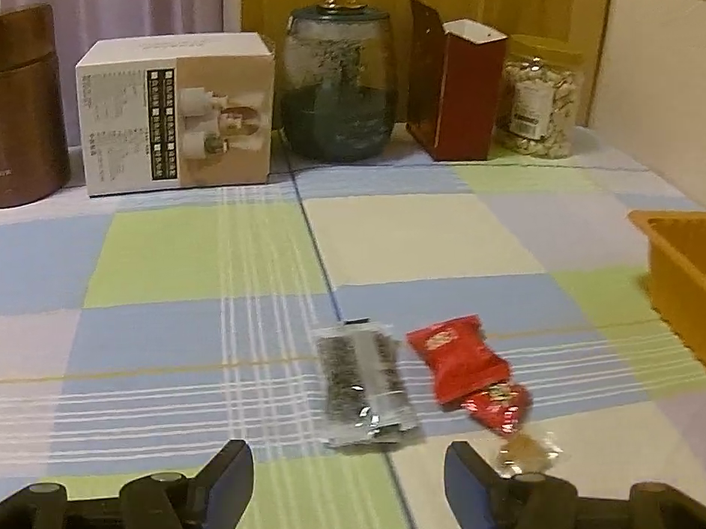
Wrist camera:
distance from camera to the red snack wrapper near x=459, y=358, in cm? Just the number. 31.2
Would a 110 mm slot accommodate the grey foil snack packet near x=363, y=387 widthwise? Yes
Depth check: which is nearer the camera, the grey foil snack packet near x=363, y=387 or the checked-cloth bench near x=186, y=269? grey foil snack packet
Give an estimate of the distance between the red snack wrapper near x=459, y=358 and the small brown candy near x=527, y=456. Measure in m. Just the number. 0.070
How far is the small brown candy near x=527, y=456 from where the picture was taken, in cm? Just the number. 26.8
